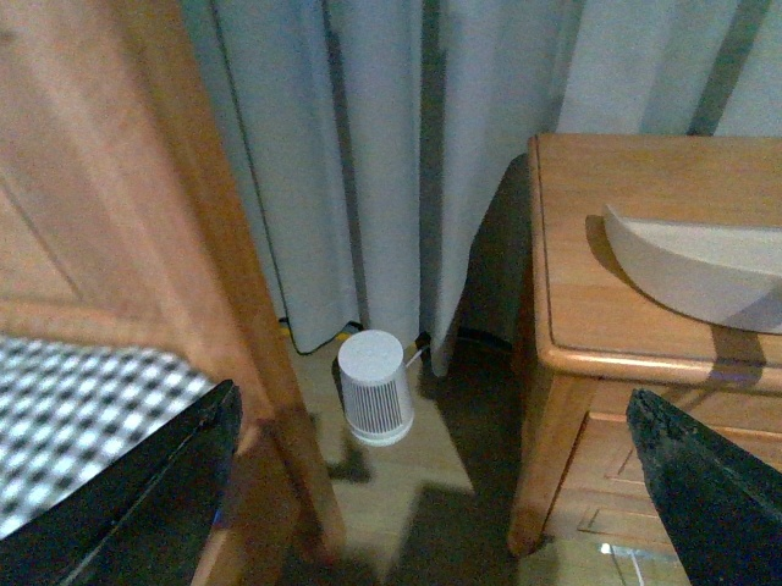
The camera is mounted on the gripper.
end effector advance needed to reach the black-and-white checked cloth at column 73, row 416	20.8 cm
shift to point the gripper at the black-and-white checked cloth	25.9 cm to the left / 20.2 cm down
